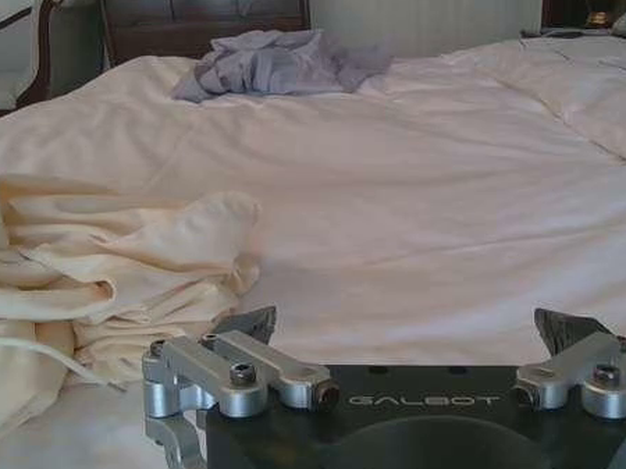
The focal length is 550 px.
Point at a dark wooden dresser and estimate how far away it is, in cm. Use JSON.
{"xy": [152, 18], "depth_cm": 300.9}
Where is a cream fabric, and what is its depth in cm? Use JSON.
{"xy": [86, 272], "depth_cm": 36.5}
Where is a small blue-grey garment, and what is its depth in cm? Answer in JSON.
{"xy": [253, 63], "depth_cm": 120.5}
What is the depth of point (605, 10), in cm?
243.6
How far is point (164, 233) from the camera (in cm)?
38.9
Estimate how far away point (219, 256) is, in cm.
41.4
